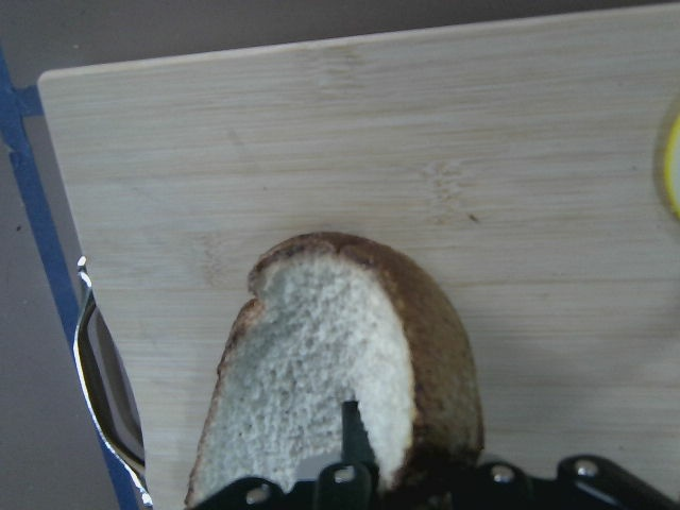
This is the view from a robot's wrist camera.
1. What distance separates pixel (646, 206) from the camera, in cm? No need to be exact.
14 centimeters
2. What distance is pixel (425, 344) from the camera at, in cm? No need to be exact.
13 centimeters
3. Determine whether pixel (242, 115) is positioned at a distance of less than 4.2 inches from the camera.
no
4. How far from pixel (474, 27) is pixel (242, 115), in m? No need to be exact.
0.07 meters
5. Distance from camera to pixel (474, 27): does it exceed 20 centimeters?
no
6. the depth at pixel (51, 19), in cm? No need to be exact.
16 centimeters
